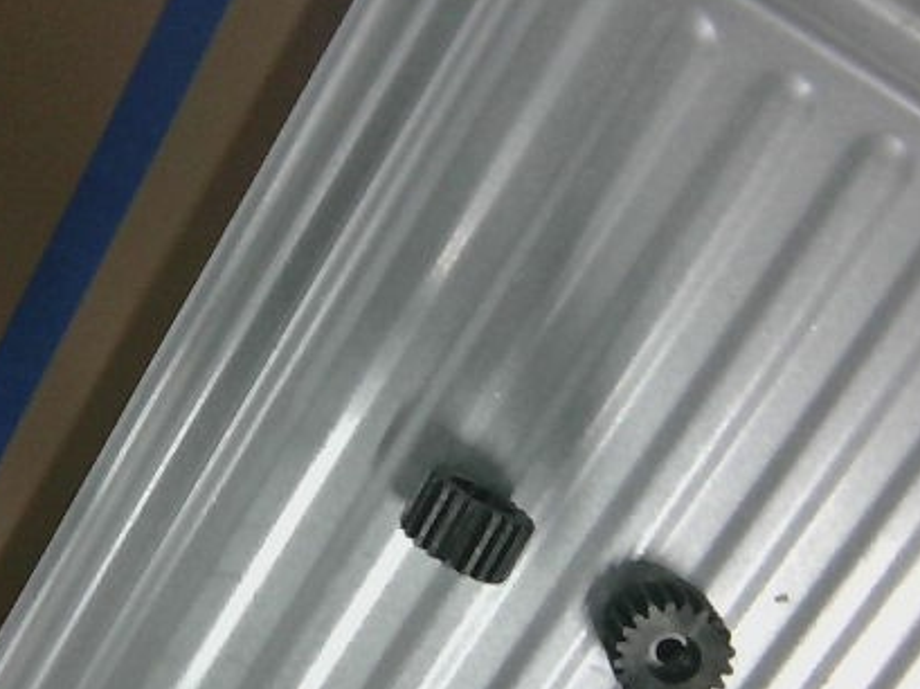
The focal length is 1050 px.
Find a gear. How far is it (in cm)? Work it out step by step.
Position in the image: (669, 645)
Edge pixels: (612, 661), (715, 610)
Apparent size = sqrt((715 - 612)^2 + (661 - 610)^2) = 115 px
Real size ≈ 2.0 cm
Depth = focal length * real size / apparent size = 1050 * 2.0 / 115 = 18.3 cm
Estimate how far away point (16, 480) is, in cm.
19.6
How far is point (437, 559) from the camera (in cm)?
19.4
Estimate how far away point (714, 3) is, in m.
0.177
